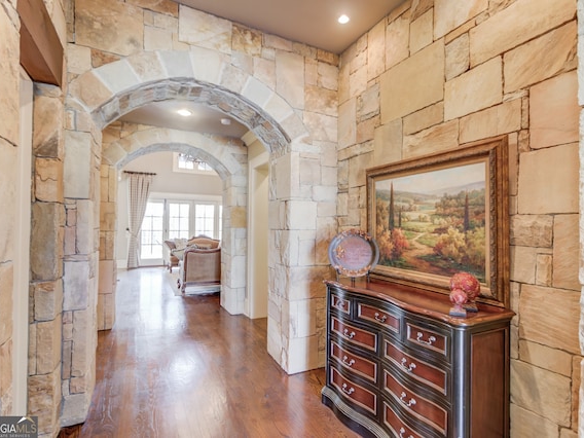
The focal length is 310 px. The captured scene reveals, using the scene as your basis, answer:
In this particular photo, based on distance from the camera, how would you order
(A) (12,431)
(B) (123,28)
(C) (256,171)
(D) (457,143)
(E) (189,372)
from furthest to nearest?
(C) (256,171), (E) (189,372), (B) (123,28), (D) (457,143), (A) (12,431)

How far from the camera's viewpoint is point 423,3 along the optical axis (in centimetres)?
227

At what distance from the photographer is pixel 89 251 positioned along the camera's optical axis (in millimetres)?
2348

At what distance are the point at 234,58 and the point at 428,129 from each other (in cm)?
177

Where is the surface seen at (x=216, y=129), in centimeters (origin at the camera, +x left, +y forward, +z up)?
(116, 484, 139)

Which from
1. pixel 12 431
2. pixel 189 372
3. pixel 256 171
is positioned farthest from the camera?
pixel 256 171

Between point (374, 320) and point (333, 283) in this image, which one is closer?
point (374, 320)

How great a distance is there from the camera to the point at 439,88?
2.13 meters

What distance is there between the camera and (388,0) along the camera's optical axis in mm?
2394

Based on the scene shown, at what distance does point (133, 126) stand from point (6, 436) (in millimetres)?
4368

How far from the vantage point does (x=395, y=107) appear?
8.22 feet

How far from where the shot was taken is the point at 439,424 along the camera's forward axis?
1.60 m

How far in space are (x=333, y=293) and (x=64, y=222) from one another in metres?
2.04

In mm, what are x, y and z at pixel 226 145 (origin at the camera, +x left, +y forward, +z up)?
(1072, 5176, 1216)

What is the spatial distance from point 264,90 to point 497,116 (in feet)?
6.28

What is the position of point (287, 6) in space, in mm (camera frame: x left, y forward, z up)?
(34, 2502, 1707)

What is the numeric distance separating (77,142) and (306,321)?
2441 mm

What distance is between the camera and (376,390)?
2069 mm

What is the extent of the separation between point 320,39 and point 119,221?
8.48 metres

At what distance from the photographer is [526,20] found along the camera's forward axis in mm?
1629

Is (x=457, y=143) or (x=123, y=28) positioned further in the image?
(x=123, y=28)

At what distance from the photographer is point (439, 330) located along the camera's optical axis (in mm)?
1605

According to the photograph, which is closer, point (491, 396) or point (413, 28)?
point (491, 396)
